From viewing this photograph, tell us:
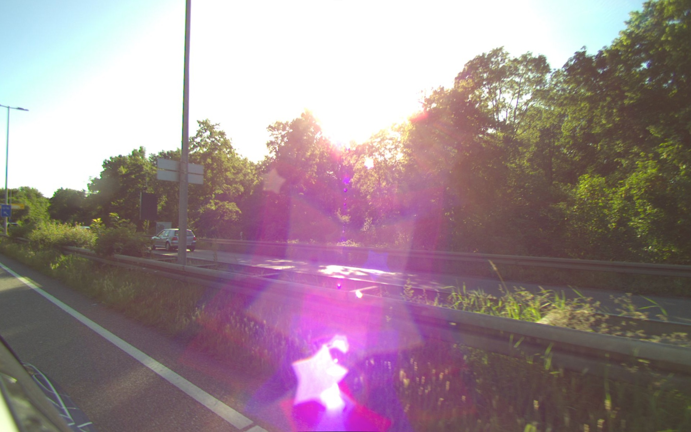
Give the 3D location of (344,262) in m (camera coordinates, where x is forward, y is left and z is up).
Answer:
(16.67, -0.22, -2.18)

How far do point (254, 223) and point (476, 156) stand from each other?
18566 mm

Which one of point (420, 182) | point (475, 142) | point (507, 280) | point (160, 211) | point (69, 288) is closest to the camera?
point (69, 288)

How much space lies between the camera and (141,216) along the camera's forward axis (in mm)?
45267

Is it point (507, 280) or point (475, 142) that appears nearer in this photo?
point (507, 280)

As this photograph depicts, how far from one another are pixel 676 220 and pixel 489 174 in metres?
8.03

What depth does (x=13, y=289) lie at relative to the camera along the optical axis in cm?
821

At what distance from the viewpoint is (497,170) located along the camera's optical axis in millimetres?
16650

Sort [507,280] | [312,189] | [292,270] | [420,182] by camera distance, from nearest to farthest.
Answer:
[507,280]
[292,270]
[420,182]
[312,189]

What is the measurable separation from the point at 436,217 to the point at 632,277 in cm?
860

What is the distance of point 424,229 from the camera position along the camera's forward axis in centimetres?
1801

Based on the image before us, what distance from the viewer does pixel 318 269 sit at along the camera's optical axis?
46.1 ft

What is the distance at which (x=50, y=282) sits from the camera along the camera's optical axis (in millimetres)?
9216

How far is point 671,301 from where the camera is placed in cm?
860

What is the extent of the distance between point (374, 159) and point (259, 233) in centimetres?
1139

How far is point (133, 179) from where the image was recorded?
45.1 metres

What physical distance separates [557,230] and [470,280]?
7.94m

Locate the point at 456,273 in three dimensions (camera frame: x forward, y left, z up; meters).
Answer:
(12.99, -4.22, -2.08)

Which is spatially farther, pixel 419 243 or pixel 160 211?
pixel 160 211

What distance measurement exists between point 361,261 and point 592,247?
360 inches

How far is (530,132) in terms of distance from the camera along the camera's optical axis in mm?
38076

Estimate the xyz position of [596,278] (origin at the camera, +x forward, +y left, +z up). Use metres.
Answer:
(10.52, -7.50, -1.81)

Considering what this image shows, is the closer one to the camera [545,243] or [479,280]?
[479,280]
